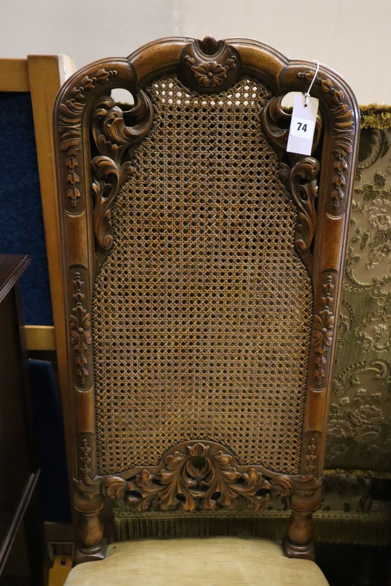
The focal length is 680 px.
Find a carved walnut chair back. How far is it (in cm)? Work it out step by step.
Pixel: (202, 280)
Opposite edges: (195, 508), (209, 37)
Apparent size = √((209 − 195)² + (508 − 37)²) = 471 px
True size ≈ 64.9 cm
Distance from the camera = focal length × true size ÷ apparent size = 680 × 64.9 ÷ 471 = 93.7 cm
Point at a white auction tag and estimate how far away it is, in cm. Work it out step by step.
Pixel: (302, 125)
Opposite edges: (298, 153), (304, 94)
Apparent size = √((304 − 298)² + (153 − 94)²) = 59 px
True size ≈ 7.6 cm
Distance from the camera = focal length × true size ÷ apparent size = 680 × 7.6 ÷ 59 = 87.6 cm
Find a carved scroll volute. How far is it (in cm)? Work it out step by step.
Pixel: (113, 159)
Opposite edges: (96, 269), (138, 92)
Apparent size = √((138 − 96)² + (269 − 92)²) = 182 px
True size ≈ 23.7 cm
Distance from the camera = focal length × true size ÷ apparent size = 680 × 23.7 ÷ 182 = 88.5 cm
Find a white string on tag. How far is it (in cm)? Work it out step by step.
Pixel: (311, 84)
Opposite edges: (304, 107), (318, 61)
Apparent size = √((318 − 304)² + (107 − 61)²) = 48 px
True size ≈ 6.1 cm
Distance from the camera = focal length × true size ÷ apparent size = 680 × 6.1 ÷ 48 = 86.4 cm
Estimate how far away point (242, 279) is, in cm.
93.7
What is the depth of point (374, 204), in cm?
109.2
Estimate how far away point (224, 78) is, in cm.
85.5
